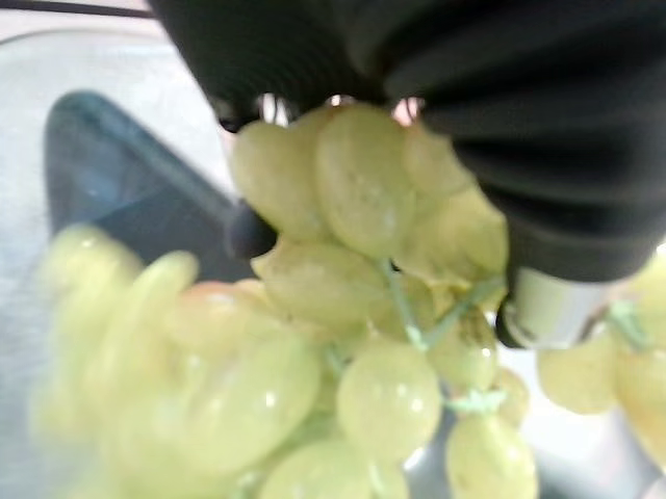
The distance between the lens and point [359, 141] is 74 millimeters.
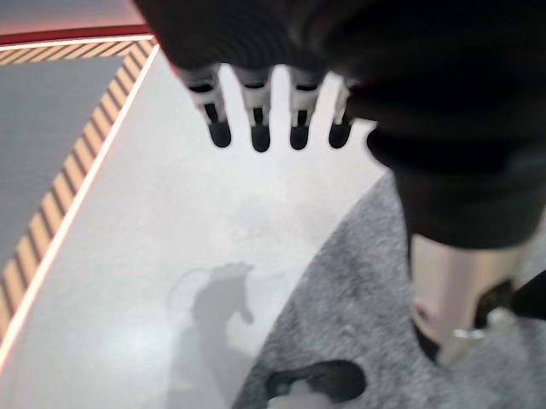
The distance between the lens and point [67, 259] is 684 millimeters.
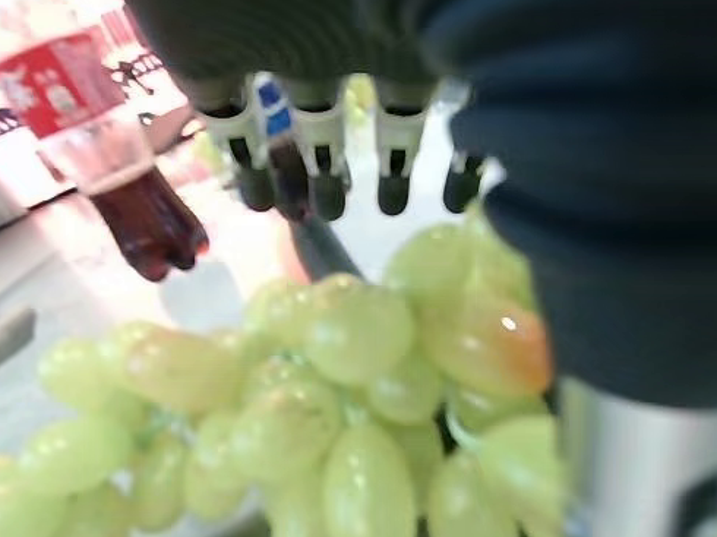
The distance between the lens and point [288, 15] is 84 millimeters.
